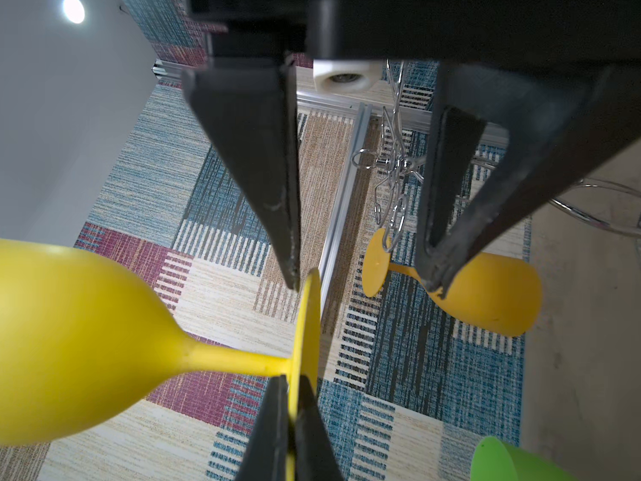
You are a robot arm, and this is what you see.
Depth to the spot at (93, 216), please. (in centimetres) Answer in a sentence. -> The spot at (93, 216) lies at roughly 60.4 centimetres from the camera.
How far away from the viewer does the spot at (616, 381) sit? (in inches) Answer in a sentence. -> From the lens, the spot at (616, 381) is about 15.7 inches away.
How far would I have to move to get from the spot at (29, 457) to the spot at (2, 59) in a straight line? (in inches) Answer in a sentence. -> The actual distance between the spot at (29, 457) and the spot at (2, 59) is close to 54.3 inches.
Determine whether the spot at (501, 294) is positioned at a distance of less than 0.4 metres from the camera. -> yes
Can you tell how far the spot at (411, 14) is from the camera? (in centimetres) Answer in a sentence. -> The distance between the lens and the spot at (411, 14) is 4.6 centimetres.
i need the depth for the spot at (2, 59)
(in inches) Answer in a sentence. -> Relative to the camera, the spot at (2, 59) sits at a depth of 38.8 inches.
